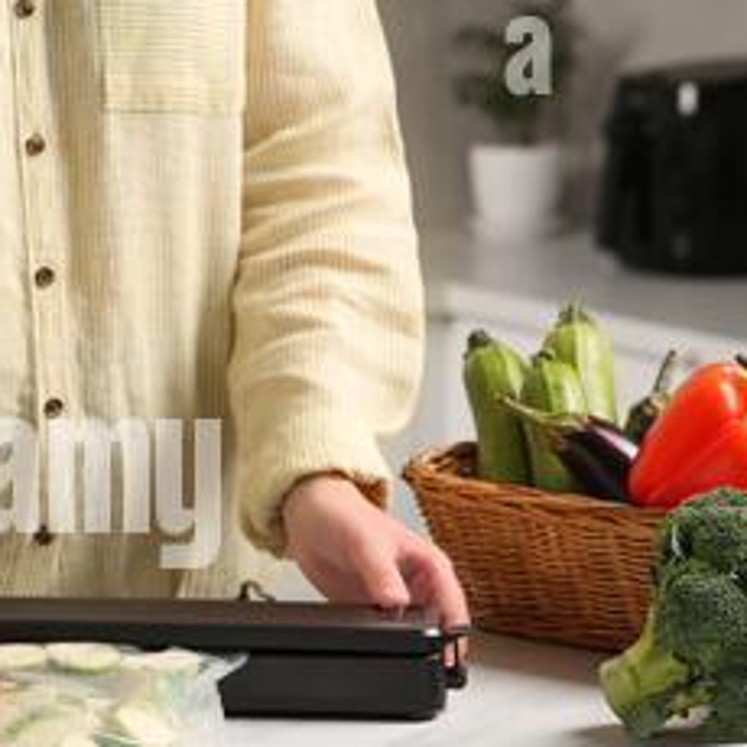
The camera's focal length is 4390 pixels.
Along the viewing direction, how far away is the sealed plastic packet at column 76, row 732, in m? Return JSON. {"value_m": 2.23}
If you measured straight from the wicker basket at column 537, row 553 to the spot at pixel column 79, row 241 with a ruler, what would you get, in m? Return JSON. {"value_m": 0.34}
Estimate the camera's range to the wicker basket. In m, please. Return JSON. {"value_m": 2.48}
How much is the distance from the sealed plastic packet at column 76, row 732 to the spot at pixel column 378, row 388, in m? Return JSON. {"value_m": 0.42}
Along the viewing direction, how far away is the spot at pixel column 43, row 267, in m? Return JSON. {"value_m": 2.60}
